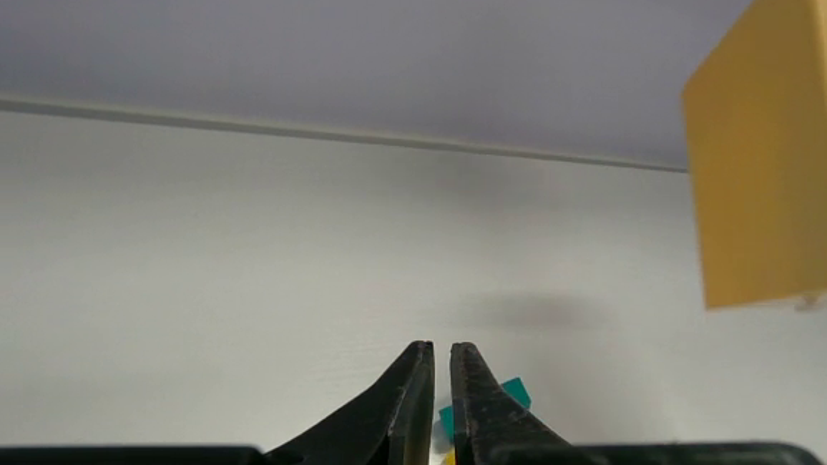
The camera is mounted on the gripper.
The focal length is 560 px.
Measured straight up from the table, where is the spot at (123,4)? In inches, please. 3.6
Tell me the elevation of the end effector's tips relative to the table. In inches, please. 12.1
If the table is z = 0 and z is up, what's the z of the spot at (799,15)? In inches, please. 13.7
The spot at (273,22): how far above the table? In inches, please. 3.9
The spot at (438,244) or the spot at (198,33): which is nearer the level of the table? spot at (438,244)
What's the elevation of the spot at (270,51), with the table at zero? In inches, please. 2.6
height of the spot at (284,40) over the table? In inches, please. 3.2
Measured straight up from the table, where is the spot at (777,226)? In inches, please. 10.1
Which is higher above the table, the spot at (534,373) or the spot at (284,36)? spot at (284,36)
